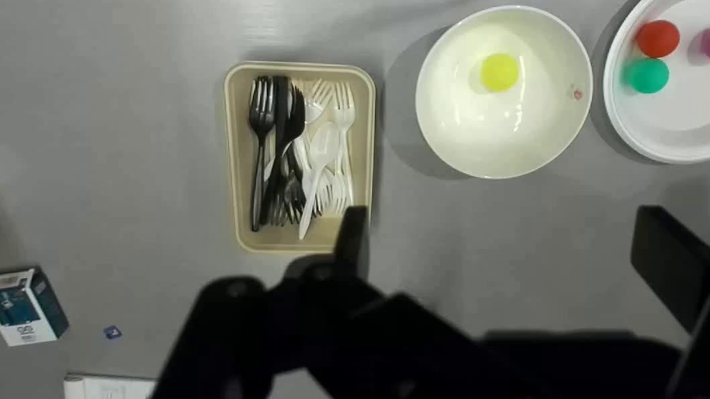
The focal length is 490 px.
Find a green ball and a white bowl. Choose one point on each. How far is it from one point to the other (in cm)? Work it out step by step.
Green ball: pixel (647, 76), depth: about 53.7 cm
White bowl: pixel (549, 131), depth: about 54.0 cm
Offset in the image plane: about 12.2 cm
Depth offset = 54.0 - 53.7 = 0.3 cm
Distance = sqrt(offset in the image plane^2 + depth offset^2) = sqrt(12.2^2 + 0.3^2) = 12.2 cm
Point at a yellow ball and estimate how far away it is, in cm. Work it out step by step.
Location: (500, 72)
Edge pixels: (479, 72), (519, 72)
Size in the image = 519 - 479 = 40 px
Real size: about 4.2 cm
Depth = focal length * real size / size in the image = 490 * 4.2 / 40 = 51.5 cm
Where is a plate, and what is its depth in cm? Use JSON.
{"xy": [708, 94], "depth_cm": 58.2}
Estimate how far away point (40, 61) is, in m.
0.520
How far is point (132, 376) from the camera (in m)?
0.687
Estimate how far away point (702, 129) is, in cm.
59.7
